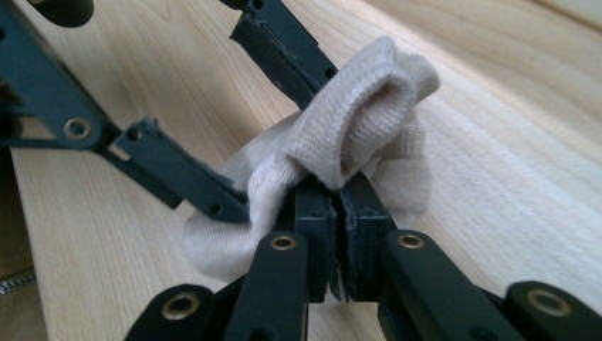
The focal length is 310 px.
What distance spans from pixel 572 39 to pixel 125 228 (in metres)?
0.211

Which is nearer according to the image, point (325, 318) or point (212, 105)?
point (325, 318)

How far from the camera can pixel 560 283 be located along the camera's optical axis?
0.315ft

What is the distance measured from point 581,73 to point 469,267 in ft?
0.294

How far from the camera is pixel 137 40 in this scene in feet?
0.651

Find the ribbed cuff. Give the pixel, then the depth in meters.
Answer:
(362, 121), 0.060 meters

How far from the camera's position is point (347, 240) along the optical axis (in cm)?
6.7

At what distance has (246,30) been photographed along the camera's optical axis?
9.5 centimetres

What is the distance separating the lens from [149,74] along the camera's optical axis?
0.598 feet

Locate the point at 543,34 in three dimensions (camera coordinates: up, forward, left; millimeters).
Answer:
(57, 130, -103)

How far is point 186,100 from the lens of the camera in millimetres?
166

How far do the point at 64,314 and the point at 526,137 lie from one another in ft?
0.671

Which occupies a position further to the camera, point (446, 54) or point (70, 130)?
point (446, 54)

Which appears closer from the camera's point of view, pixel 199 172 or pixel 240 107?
pixel 199 172

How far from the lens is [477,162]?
0.117m

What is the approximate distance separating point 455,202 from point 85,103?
117 millimetres

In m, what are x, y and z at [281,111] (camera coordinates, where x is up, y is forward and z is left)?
(0.028, 0.148, 0.009)

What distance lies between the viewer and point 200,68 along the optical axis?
0.173m
